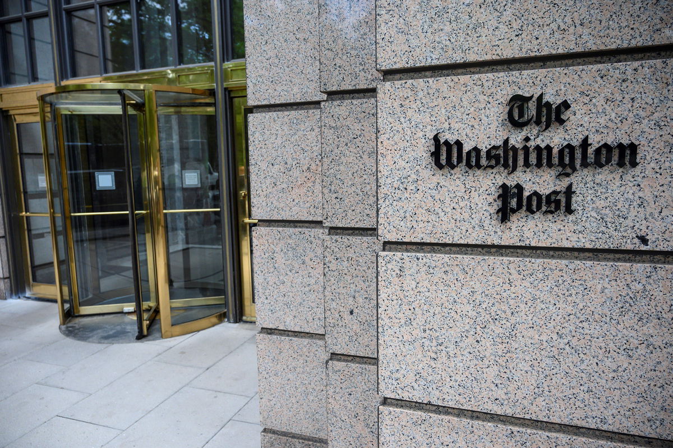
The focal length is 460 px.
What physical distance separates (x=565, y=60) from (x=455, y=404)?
138 centimetres

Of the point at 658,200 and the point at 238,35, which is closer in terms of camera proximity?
the point at 658,200

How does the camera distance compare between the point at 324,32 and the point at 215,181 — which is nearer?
the point at 324,32

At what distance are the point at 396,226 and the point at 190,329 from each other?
4676 millimetres

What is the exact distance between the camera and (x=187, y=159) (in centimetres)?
588

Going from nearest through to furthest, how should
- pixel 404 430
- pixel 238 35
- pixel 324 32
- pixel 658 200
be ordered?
pixel 658 200 < pixel 404 430 < pixel 324 32 < pixel 238 35

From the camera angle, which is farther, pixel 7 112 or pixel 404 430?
pixel 7 112

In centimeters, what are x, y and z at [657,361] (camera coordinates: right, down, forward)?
(112, 48, 162)

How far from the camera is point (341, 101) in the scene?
7.93ft

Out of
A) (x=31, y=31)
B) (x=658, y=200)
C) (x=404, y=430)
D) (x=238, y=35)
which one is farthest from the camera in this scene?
(x=31, y=31)

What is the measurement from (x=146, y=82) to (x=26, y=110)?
239 centimetres

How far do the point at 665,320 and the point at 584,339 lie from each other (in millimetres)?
263

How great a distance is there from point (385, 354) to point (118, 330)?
16.7ft

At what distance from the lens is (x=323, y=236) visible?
263 cm

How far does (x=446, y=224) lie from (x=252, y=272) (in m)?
4.59

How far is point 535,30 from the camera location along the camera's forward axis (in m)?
1.63

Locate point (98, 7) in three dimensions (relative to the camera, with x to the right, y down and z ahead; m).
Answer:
(-3.31, -3.01, 6.43)

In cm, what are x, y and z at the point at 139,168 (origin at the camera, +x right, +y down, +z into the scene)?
(-251, -70, 588)

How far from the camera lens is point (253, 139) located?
10.1 feet

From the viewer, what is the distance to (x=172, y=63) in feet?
20.2

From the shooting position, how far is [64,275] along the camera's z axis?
22.2ft

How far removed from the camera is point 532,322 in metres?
1.74

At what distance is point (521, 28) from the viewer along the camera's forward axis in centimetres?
164
